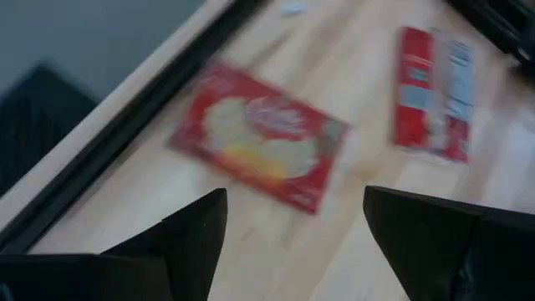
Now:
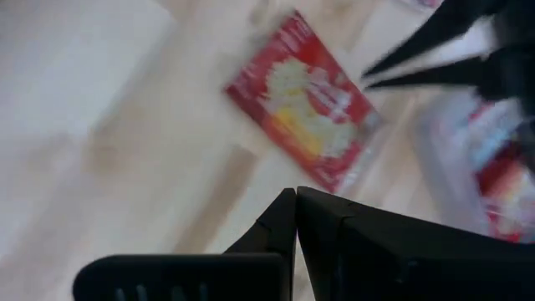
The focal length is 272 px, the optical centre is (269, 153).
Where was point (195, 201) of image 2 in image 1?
out of view
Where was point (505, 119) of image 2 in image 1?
out of view
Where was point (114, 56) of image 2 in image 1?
hidden
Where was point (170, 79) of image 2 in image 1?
hidden
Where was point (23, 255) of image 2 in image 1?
out of view
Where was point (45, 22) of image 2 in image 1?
[93, 214]
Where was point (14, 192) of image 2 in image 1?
out of view
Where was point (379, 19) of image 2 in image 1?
[392, 165]
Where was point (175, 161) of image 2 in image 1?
out of view
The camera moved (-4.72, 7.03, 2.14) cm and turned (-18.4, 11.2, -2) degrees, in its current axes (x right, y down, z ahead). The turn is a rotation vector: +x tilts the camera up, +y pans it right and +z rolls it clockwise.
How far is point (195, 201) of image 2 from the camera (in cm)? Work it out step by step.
Same point in image 1: out of view, so can't triangulate
Depth ≈ 24.1 cm
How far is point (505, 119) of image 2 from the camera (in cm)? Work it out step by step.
Same point in image 1: out of view, so can't triangulate
Depth ≈ 37.6 cm
